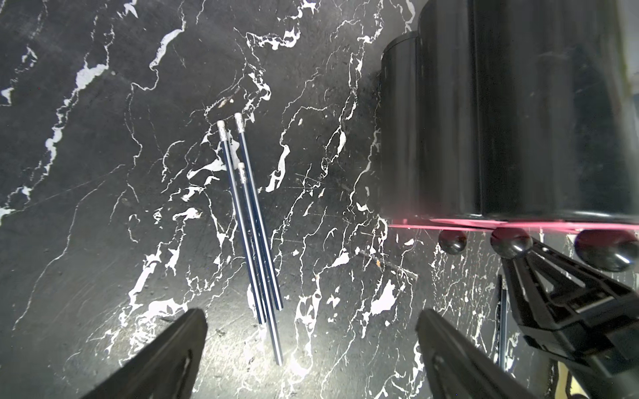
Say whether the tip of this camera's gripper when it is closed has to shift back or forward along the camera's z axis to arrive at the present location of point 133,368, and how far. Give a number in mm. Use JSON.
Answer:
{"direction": "back", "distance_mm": 32}

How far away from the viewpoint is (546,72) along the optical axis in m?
0.128

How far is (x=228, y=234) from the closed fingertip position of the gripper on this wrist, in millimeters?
145

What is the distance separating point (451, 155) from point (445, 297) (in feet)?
0.688

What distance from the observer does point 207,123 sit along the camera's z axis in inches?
8.55

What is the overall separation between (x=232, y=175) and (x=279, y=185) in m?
0.047

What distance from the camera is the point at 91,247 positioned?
179mm

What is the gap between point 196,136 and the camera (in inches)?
8.37

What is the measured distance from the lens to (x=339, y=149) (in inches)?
10.41

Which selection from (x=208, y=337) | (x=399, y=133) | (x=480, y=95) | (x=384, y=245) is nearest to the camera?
(x=480, y=95)

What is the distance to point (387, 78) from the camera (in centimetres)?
25.9

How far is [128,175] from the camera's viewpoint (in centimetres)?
19.2

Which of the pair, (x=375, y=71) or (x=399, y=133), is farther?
(x=375, y=71)

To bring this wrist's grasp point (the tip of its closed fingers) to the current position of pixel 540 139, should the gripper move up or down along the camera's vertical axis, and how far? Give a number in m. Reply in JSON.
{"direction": "up", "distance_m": 0.080}

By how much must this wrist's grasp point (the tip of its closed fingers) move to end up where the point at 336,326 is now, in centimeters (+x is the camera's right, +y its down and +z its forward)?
(2.6, 8.3, 14.8)

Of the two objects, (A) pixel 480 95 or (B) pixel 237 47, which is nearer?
(A) pixel 480 95

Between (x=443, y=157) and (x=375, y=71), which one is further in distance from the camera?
(x=375, y=71)

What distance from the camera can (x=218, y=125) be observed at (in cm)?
21.6

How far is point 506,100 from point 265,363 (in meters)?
0.278

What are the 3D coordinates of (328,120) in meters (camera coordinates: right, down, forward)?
(0.019, -0.082, 0.263)

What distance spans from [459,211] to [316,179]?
138 mm

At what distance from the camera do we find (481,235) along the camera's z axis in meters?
0.330

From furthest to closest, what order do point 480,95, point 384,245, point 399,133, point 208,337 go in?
point 384,245 → point 399,133 → point 208,337 → point 480,95

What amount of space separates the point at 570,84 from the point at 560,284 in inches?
6.70

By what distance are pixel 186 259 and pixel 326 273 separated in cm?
13.8

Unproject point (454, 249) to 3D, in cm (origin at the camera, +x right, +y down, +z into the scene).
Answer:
(18.3, 6.6, 28.9)

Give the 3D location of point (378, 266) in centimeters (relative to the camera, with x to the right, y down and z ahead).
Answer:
(7.9, 8.0, 26.8)
